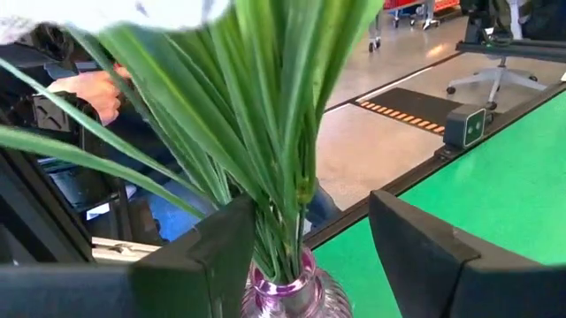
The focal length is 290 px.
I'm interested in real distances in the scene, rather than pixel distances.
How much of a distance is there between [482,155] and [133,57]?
1.424ft

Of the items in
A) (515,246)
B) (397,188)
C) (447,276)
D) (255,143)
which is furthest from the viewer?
(397,188)

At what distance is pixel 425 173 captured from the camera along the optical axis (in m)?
0.363

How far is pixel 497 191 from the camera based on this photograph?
1.057ft

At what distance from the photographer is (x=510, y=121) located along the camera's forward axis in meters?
0.444

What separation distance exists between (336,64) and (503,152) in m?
0.413

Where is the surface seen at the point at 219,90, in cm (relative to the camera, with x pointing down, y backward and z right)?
(-2.0, -8.4, -1.9)

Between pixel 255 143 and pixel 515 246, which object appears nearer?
pixel 255 143

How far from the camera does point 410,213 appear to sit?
8.4cm

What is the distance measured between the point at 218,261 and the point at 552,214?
36.0cm

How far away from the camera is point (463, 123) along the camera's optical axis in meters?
0.377

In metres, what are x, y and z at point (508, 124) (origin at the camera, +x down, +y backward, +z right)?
(-0.054, -0.440, 0.352)

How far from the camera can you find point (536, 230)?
0.888 feet

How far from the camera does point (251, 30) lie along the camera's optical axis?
0.245 feet

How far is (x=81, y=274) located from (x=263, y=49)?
0.064m

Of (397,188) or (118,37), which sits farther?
(397,188)

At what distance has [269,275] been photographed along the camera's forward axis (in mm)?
112

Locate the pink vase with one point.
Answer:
(285,292)
